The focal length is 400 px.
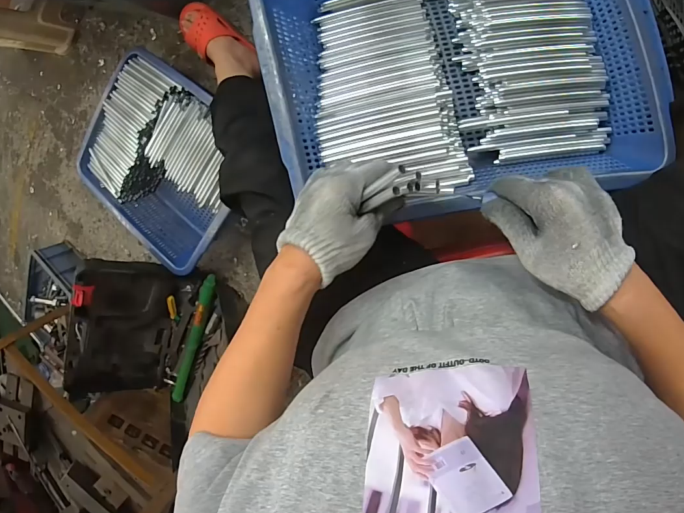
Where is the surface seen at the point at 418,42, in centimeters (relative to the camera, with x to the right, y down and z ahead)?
(9.4, -27.6, 45.2)

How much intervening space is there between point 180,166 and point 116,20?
557mm

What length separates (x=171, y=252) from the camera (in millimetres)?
824

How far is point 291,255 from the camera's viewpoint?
0.34 m

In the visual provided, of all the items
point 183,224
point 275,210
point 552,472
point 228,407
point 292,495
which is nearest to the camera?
point 552,472

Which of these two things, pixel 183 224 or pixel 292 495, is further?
pixel 183 224

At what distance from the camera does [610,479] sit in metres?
0.14

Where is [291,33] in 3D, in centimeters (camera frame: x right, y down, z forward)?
(-6.5, -28.9, 45.4)

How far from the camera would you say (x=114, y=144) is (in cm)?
78.9

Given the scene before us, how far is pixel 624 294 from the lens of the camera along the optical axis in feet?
0.74

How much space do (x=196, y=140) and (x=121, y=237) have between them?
43.4 centimetres

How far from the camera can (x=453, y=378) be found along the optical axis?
0.22 metres

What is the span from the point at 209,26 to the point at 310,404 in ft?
2.52

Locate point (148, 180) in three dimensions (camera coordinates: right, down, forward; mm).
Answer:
(-467, -196, 881)

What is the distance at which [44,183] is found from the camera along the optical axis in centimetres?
103.6

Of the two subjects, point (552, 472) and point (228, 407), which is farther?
point (228, 407)

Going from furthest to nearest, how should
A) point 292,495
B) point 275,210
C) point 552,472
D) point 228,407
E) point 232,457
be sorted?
point 275,210
point 228,407
point 232,457
point 292,495
point 552,472

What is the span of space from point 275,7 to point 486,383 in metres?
0.47

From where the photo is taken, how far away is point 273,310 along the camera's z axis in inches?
12.89

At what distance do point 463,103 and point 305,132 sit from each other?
0.21 meters

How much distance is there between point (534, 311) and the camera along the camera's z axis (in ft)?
0.95

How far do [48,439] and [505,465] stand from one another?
0.89m
